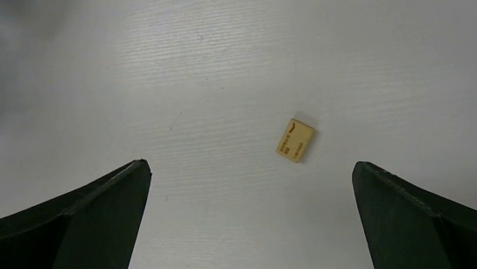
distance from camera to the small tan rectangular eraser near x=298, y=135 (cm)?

Somewhere near 29.1 centimeters.

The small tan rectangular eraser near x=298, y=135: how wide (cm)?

Maybe 2.2 centimeters.

